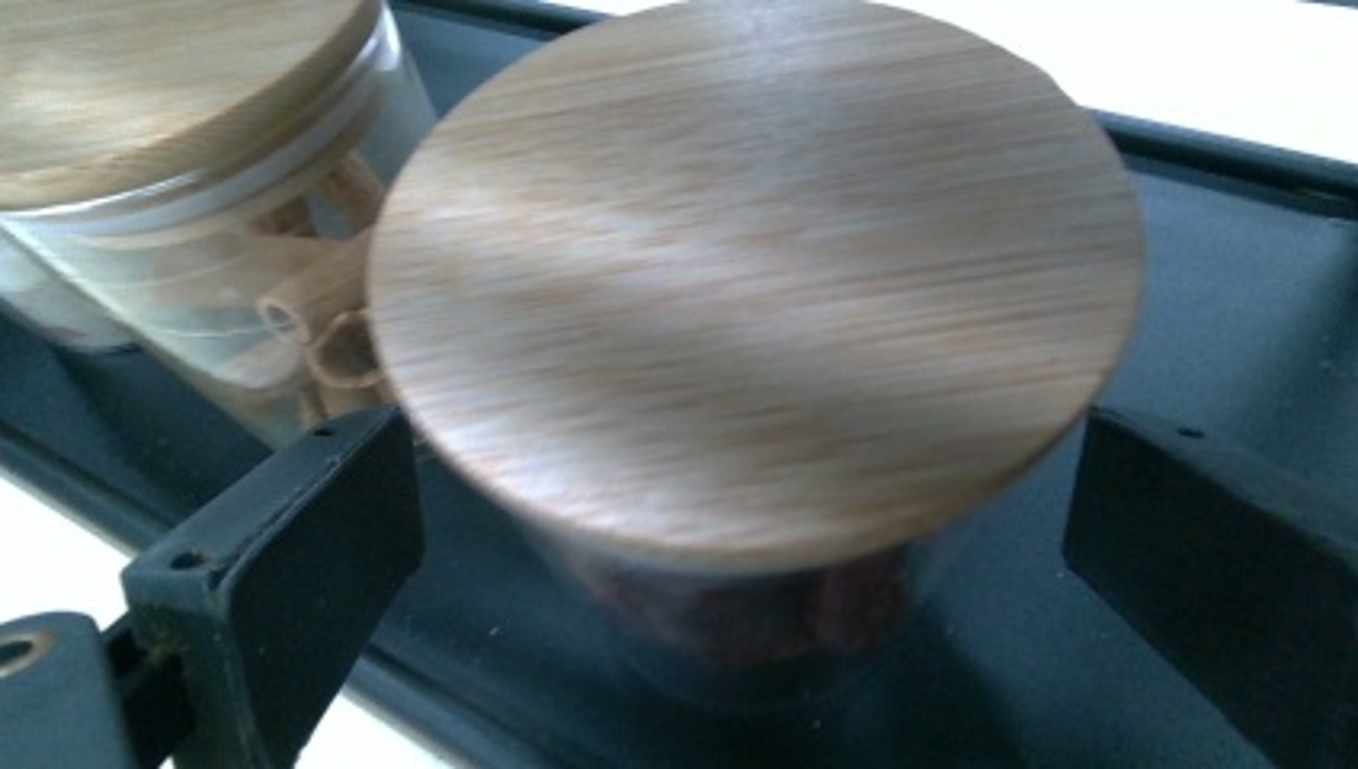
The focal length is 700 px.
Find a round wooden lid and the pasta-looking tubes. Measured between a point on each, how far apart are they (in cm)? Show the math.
Round wooden lid: pixel (763, 273), depth ≈ 5.9 cm
Pasta-looking tubes: pixel (341, 286), depth ≈ 11.3 cm
Offset in the image plane ≈ 6.2 cm
Depth offset = 11.3 − 5.9 = 5.4 cm
Distance = √(offset in the image plane² + depth offset²) = √(6.2² + 5.4²) = 8.2 cm
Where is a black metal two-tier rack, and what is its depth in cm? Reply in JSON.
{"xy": [1250, 225], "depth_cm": 16.9}
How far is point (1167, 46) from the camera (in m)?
0.233
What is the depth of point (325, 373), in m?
0.125
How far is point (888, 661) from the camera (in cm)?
12.2
